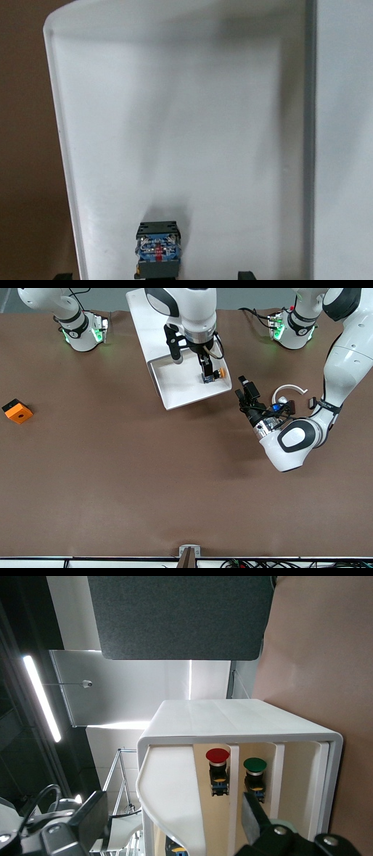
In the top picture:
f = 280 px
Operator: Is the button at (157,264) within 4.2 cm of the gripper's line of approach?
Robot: yes
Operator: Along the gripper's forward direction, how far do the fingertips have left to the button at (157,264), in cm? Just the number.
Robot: 5.4
